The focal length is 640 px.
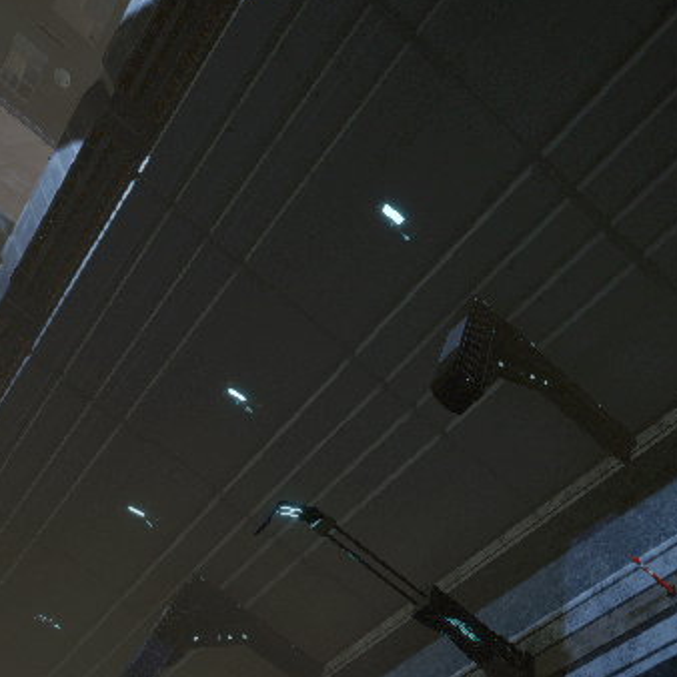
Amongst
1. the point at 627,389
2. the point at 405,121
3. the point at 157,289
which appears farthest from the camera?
the point at 157,289

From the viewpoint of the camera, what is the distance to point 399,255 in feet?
44.9

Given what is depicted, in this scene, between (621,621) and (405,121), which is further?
(405,121)

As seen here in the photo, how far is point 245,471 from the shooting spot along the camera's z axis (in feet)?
56.5

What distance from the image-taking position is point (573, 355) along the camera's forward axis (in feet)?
43.2

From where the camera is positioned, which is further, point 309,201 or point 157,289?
point 157,289

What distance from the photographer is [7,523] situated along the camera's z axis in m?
20.8

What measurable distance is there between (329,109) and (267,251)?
10.9 ft

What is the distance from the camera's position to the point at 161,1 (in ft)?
44.0

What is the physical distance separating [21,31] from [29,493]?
16.2m

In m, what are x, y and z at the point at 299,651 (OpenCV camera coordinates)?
(-1.07, 9.44, 19.38)

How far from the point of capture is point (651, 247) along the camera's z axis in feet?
38.9

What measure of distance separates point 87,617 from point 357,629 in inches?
363

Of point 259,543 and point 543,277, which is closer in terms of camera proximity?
point 543,277

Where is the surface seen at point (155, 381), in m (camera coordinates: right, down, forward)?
(-4.42, 1.10, 16.79)

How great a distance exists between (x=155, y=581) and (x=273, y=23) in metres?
15.8

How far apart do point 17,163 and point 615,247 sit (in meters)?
70.4

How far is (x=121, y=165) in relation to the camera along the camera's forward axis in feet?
50.1

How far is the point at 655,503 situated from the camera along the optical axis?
11365 millimetres

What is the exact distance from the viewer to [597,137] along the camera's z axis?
1134cm

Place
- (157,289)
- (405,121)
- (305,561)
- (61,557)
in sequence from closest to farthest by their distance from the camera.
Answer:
(405,121)
(157,289)
(305,561)
(61,557)

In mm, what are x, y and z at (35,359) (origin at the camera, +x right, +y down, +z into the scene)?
(-7563, 571, 17694)

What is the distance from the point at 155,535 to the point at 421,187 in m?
13.0
